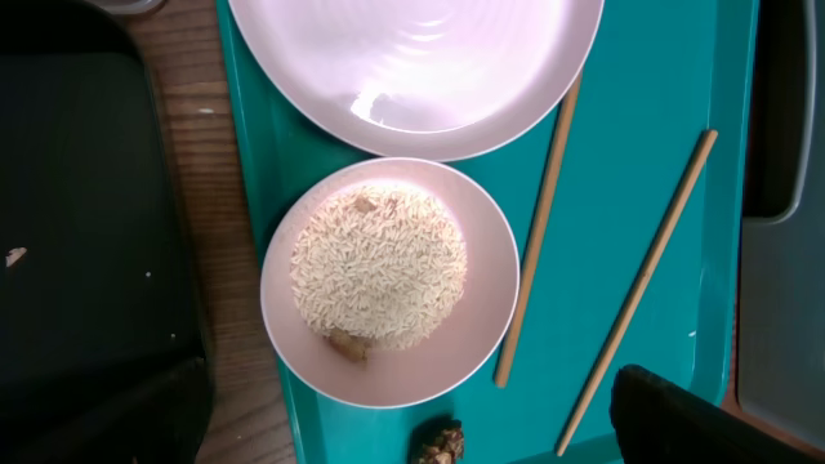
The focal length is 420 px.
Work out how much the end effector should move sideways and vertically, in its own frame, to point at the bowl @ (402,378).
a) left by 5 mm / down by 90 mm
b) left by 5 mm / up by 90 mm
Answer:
a
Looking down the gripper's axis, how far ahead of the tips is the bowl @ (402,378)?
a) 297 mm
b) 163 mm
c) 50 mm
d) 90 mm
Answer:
d
